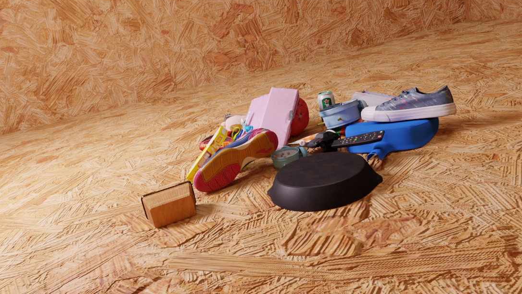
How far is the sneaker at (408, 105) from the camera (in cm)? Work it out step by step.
Edge pixels: (361, 112), (454, 101)
Physical span across the line of sight ~ 23.9 cm
Span in the image = sqrt((454 - 361)**2 + (112 - 101)**2) = 94 px
Focal length ~ 440 px
Distance = focal length * physical span / span in the image = 440 * 23.9 / 94 = 111.9 cm
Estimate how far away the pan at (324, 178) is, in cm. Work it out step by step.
Edge pixels: (267, 193), (374, 170)
Physical span across the line of sight ~ 24.8 cm
Span in the image = sqrt((374 - 267)**2 + (193 - 170)**2) = 109 px
Distance = focal length * physical span / span in the image = 440 * 24.8 / 109 = 100.1 cm
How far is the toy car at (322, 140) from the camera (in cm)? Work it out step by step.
Edge pixels: (307, 144), (339, 135)
Physical span across the line of sight ~ 8.5 cm
Span in the image = sqrt((339 - 307)**2 + (144 - 135)**2) = 33 px
Distance = focal length * physical span / span in the image = 440 * 8.5 / 33 = 113.3 cm
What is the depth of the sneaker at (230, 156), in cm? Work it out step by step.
Edge pixels: (194, 187), (273, 132)
Physical span across the line of sight ~ 24.0 cm
Span in the image = sqrt((273 - 194)**2 + (187 - 132)**2) = 96 px
Distance = focal length * physical span / span in the image = 440 * 24.0 / 96 = 110.0 cm
